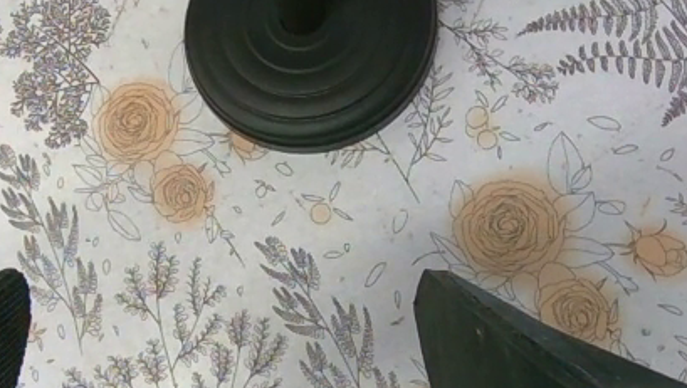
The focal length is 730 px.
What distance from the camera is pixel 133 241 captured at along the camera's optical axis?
12.77 inches

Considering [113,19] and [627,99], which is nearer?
[627,99]

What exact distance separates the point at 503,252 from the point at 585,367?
212mm

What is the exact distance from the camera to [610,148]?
31.4 centimetres

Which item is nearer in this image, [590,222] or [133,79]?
[590,222]

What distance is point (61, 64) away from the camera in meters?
0.342

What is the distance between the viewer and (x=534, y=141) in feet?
1.038

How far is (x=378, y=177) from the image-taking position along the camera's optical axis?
0.320 meters

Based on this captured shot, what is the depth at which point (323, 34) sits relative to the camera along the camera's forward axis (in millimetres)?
314

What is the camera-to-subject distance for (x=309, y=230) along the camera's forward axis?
1.045ft

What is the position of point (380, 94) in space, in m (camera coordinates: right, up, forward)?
(0.014, 0.041, 0.310)

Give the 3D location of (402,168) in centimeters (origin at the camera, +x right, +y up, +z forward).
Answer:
(2.4, 1.1, 31.9)

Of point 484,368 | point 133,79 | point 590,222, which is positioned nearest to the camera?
point 484,368

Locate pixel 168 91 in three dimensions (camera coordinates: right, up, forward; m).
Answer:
(-0.083, 0.048, 0.335)

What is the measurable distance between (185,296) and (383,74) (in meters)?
0.129

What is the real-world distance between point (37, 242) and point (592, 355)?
0.287m

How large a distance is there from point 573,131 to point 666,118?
1.38 inches

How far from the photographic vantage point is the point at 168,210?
1.067ft

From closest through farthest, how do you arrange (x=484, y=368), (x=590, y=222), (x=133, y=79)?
(x=484, y=368) < (x=590, y=222) < (x=133, y=79)

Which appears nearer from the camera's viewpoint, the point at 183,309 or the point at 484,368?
the point at 484,368

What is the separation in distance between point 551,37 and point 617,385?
253 mm

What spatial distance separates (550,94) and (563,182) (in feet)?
0.122

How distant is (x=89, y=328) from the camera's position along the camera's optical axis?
31.9 centimetres
